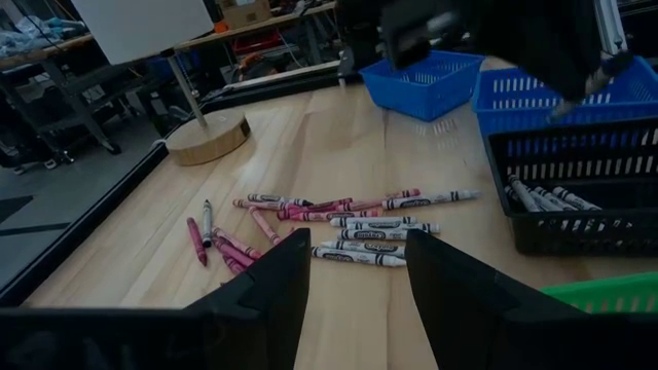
To move the black tray @ (594, 159) farther from the middle of the picture, which way would it have to go, right or left?
Answer: right
Which half of the frame is the better place to drop a tool that must not touch the part of the green basket @ (627, 293), right or left?
Answer: left
